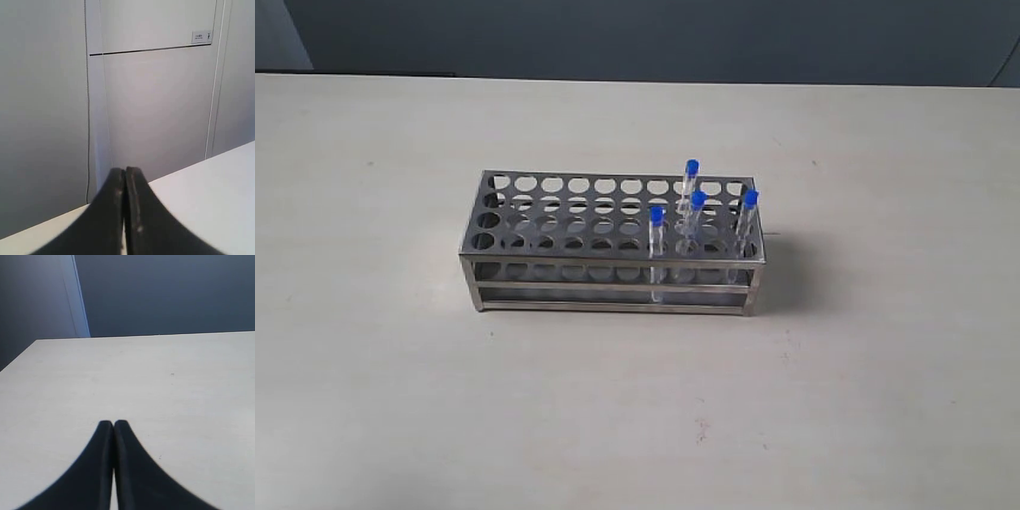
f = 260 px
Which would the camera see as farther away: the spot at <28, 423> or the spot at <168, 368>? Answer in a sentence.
When the spot at <28, 423> and the spot at <168, 368> are compared by camera distance, the farther is the spot at <168, 368>.
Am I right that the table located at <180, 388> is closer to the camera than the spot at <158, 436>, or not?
No.
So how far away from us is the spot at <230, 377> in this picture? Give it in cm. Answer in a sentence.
From the lens, the spot at <230, 377> is about 51.4 cm away.
